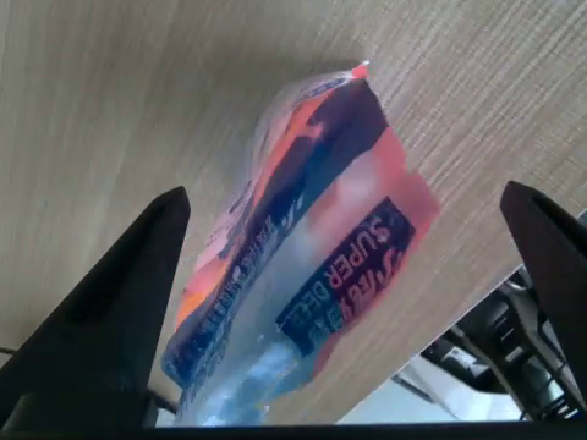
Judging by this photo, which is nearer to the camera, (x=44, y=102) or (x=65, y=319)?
(x=65, y=319)

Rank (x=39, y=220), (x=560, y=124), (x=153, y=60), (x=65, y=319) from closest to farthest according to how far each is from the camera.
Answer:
(x=65, y=319)
(x=560, y=124)
(x=153, y=60)
(x=39, y=220)

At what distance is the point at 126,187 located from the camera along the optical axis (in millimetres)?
302

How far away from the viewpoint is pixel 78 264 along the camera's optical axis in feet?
1.153

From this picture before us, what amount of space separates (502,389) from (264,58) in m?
0.964

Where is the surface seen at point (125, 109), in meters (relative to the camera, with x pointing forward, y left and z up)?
(0.274, 0.113, 0.075)

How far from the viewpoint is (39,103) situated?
29.4cm

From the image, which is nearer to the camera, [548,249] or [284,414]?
[548,249]

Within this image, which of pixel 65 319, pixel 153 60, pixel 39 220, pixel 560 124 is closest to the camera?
pixel 65 319

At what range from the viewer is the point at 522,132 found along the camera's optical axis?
20.7 cm

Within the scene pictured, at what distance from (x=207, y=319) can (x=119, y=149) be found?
18.5 cm

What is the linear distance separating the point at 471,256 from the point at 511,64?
0.365ft

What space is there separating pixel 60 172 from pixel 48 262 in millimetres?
95

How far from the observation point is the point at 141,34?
0.817 feet

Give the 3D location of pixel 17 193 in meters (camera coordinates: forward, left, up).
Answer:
(0.338, 0.226, 0.022)

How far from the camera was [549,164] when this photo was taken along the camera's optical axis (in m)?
0.209

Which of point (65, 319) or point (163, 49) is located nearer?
point (65, 319)

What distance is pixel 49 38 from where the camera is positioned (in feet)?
0.882

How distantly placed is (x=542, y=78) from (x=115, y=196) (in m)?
0.288

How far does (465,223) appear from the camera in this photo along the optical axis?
235 mm

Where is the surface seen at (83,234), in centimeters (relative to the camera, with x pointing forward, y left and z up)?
(33.4, 17.1, -1.1)

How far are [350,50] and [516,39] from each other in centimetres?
8.4

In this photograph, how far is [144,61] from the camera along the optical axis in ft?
0.839
